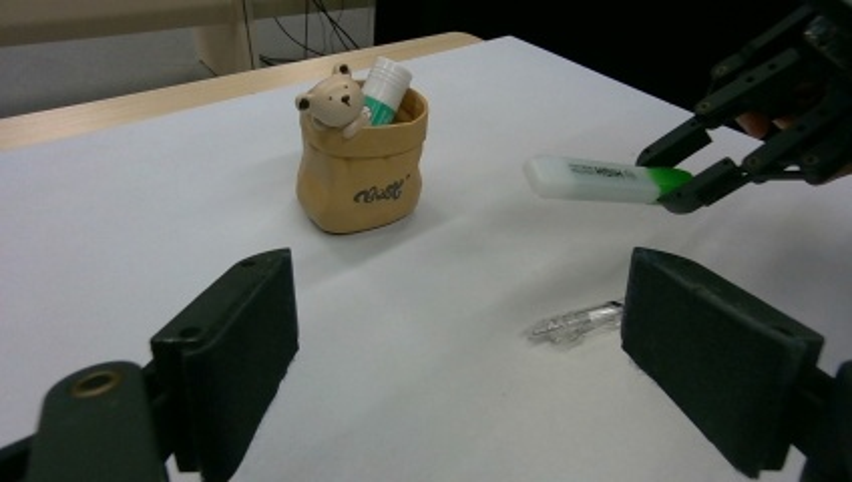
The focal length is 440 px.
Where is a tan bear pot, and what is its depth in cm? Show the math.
Pixel: (358, 183)
Opposite edges: (302, 160), (418, 160)
Apparent size = 418 - 302 = 116 px
Actual size: about 7.2 cm
Depth = focal length * actual size / apparent size = 440 * 7.2 / 116 = 27.3 cm
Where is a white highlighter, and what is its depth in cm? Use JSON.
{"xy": [563, 177], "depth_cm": 22.2}
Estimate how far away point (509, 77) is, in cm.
52.5
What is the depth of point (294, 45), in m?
2.126
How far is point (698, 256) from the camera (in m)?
0.315
